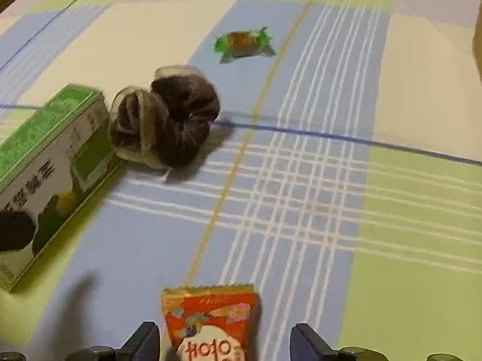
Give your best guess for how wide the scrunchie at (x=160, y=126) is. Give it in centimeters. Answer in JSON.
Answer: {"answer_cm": 6.3}
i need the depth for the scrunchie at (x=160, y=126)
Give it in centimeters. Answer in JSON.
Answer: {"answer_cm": 21.6}
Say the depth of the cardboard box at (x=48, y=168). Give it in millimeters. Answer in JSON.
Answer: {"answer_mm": 205}
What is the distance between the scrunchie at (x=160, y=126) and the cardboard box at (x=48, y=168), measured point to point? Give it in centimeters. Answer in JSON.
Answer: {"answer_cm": 6.5}
